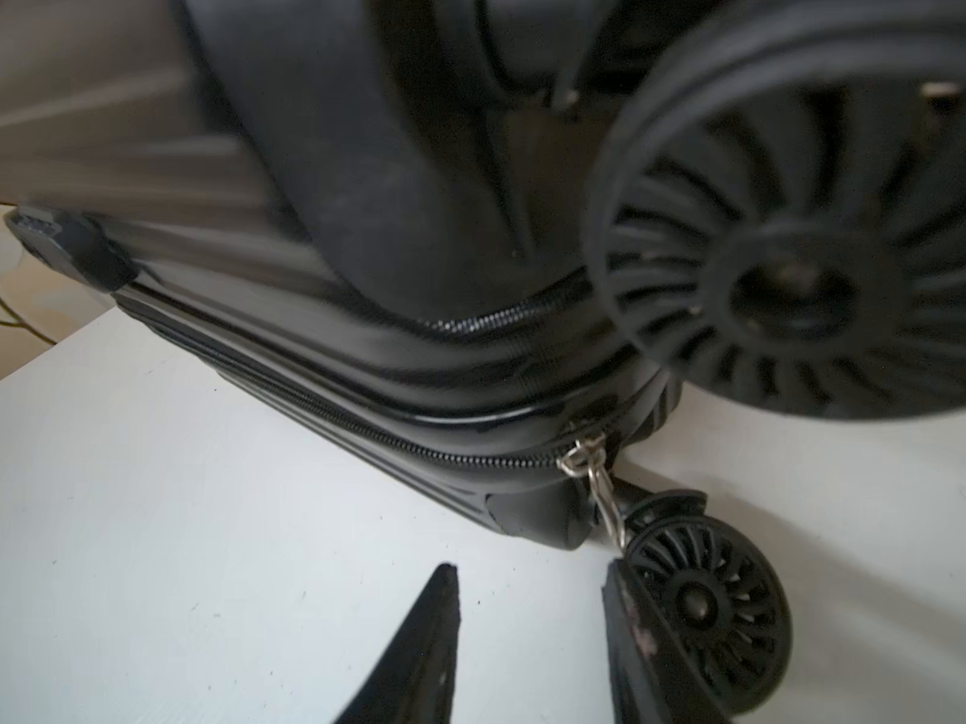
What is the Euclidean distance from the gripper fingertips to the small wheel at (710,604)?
approximately 7.4 cm
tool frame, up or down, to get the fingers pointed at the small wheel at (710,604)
down
